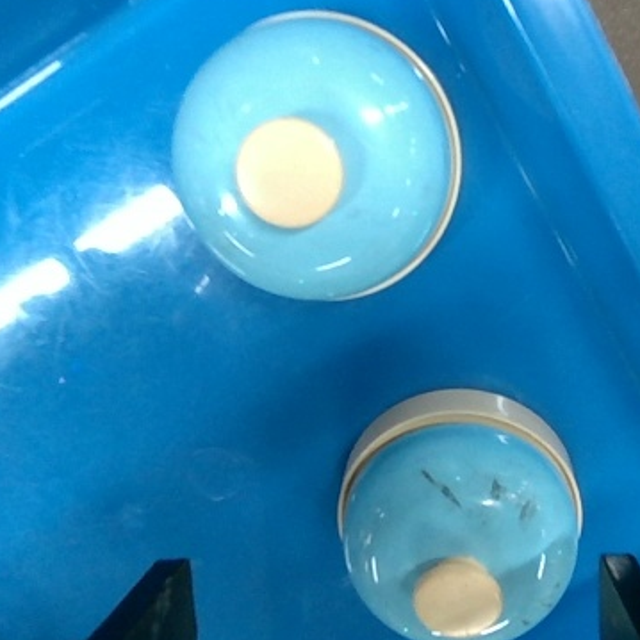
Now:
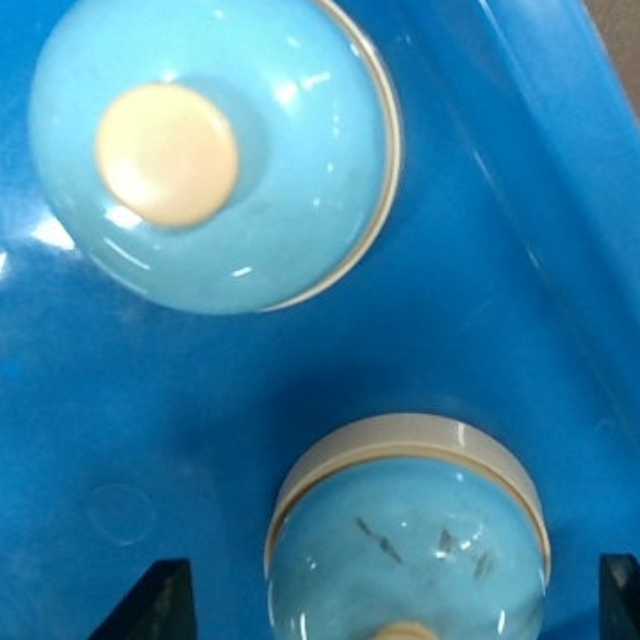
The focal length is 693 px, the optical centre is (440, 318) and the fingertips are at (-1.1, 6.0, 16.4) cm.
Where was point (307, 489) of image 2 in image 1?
[376, 451]
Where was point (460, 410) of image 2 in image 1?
[502, 386]
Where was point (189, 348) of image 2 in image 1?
[279, 331]
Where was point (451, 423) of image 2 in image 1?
[493, 396]
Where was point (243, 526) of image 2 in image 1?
[317, 486]
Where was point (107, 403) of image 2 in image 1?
[209, 376]
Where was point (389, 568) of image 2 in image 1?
[449, 510]
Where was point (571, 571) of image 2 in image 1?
[599, 528]
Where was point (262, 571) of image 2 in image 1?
[337, 524]
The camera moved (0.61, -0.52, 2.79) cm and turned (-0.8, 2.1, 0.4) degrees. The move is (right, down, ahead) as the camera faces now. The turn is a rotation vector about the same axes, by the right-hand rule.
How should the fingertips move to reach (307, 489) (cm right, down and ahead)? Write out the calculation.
Same point in image 1: (376, 451)
Lens distortion: small
Without the rotation = (376, 451) rotated by (0.8, -2.1, -0.4) degrees = (351, 442)
Shift in y = 442 - 489 = -47 px
Pixels from centre = 442 - 318 = 124 px
Depth = (focal length * move down - pixels from centre * move ahead) / shift = (693 * (-0.52) - 124 * 2.79) / (-47) = (-360.36 - 345.96) / (-47) = -706.32 / (-47) = 15.0 cm
Right of the camera = (x - centre x) * depth / focal length = (307 - 440) * 15.0 / 693 = -2.9 cm
Down from the camera = (y - centre y) * depth / focal length = (489 - 318) * 15.0 / 693 = 3.7 cm
From the fingertips = (right, down, depth) - fingertips = (-2.9, 3.7, 15.0) - (-1.1, 6.0, 16.4) = (-1.8, -2.3, -1.4) cm
Between the fingers? no
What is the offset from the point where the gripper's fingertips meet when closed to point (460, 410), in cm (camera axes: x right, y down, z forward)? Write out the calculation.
Same point in image 1: (502, 386)
Lens distortion: small
Without the rotation = (502, 386) rotated by (0.8, -2.1, -0.4) degrees = (477, 376)
Shift in y = 376 - 410 = -34 px
Pixels from centre = 376 - 318 = 58 px
Depth = (focal length * move down - pixels from centre * move ahead) / shift = (693 * (-0.52) - 58 * 2.79) / (-34) = (-360.36 - 161.82) / (-34) = -522.18 / (-34) = 15.4 cm
Right of the camera = (x - centre x) * depth / focal length = (460 - 440) * 15.4 / 693 = 0.4 cm
Down from the camera = (y - centre y) * depth / focal length = (410 - 318) * 15.4 / 693 = 2.0 cm
From the fingertips = (right, down, depth) - fingertips = (0.4, 2.0, 15.4) - (-1.1, 6.0, 16.4) = (1.5, -4.0, -1.0) cm
Between the fingers? no
